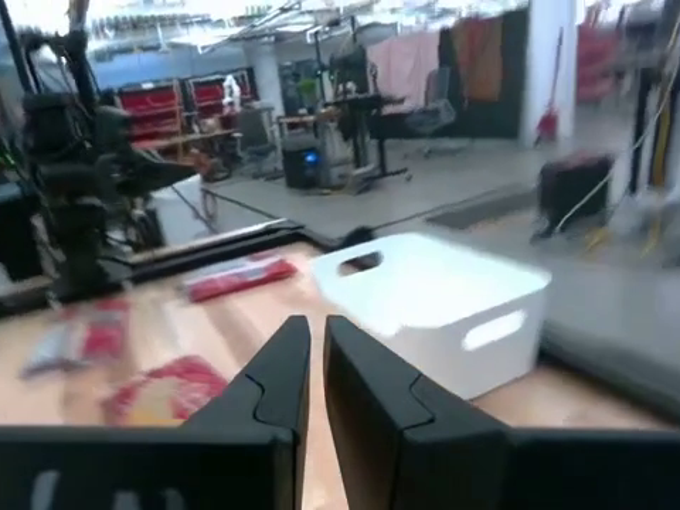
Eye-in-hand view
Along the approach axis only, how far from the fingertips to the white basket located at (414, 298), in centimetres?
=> I'd say 37.7 centimetres.
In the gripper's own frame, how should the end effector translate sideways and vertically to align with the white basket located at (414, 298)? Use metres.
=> The alignment correction needed for the white basket located at (414, 298) in the gripper's own frame is 0.148 metres to the right and 0.172 metres down.
